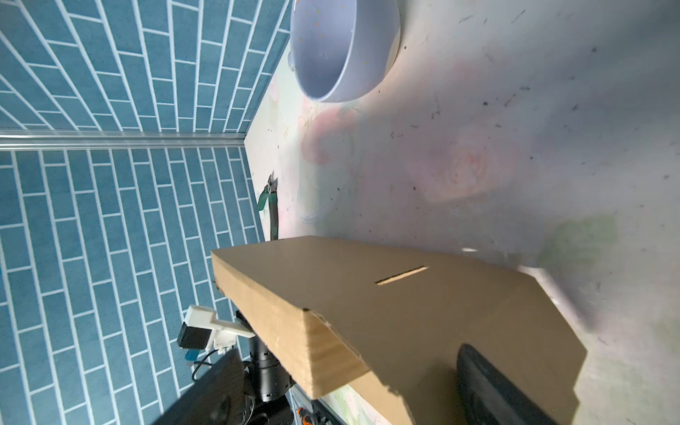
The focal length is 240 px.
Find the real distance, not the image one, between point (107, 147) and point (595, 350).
I get 100.4cm.
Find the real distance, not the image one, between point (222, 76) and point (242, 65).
I get 5.7cm.
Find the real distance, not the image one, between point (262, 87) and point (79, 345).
I get 74.7cm.
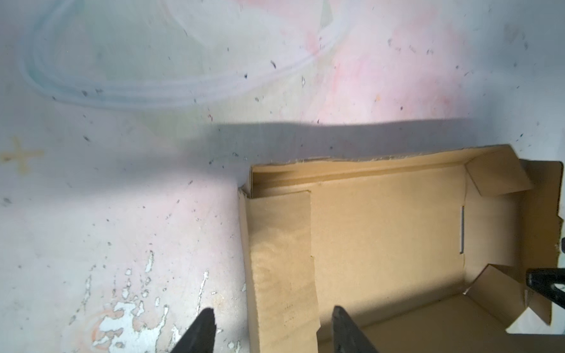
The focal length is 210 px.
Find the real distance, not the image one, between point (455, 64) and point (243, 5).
I get 25.0cm.
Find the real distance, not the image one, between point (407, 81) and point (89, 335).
I get 36.3cm.
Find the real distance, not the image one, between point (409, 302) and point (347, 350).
I get 23.8cm.
